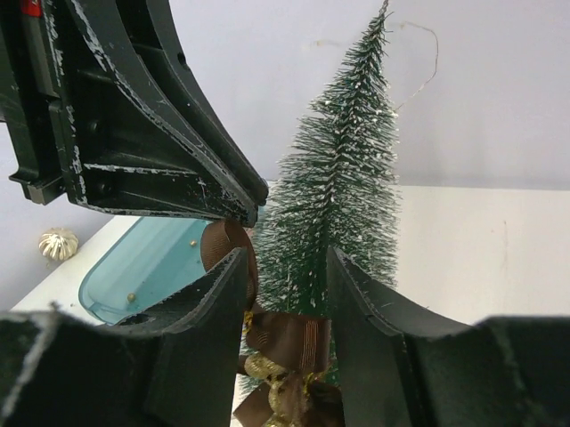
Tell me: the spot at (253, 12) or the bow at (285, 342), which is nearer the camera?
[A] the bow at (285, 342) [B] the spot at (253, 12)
[A] the bow at (285, 342)
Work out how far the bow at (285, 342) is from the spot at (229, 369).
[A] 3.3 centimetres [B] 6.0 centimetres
[B] 6.0 centimetres
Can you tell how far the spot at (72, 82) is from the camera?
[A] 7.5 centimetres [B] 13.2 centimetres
[B] 13.2 centimetres
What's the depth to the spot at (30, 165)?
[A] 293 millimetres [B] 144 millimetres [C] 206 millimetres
[B] 144 millimetres
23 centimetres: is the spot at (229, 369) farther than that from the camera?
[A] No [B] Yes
[A] No
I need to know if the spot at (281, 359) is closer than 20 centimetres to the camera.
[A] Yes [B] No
[A] Yes
